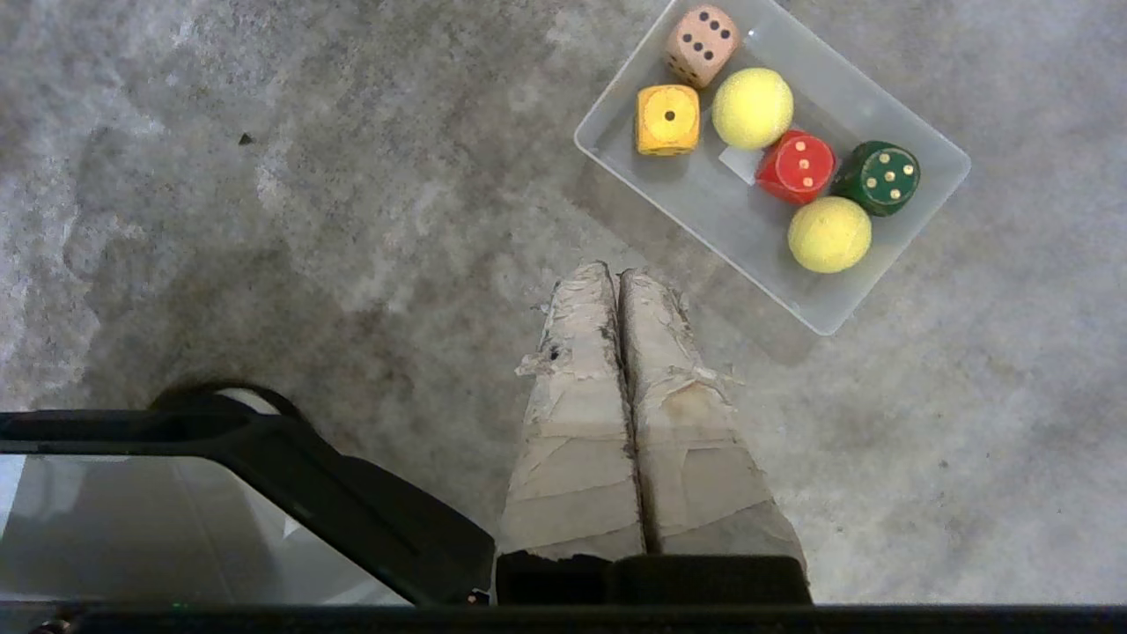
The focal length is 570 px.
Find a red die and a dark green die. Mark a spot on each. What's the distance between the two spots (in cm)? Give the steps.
Red die: at (796, 166), depth ≈ 46.5 cm
Dark green die: at (878, 178), depth ≈ 46.3 cm
Difference in the image plane ≈ 6.8 cm
Depth difference = 46.5 − 46.3 = 0.2 cm
Distance = √(difference in the image plane² + depth difference²) = √(6.8² + 0.2²) = 6.8 cm
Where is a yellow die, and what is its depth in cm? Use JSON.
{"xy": [666, 119], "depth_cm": 46.7}
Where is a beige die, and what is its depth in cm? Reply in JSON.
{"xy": [701, 44], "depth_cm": 45.9}
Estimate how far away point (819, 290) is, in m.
0.52
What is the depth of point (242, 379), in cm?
56.9
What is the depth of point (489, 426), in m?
0.56
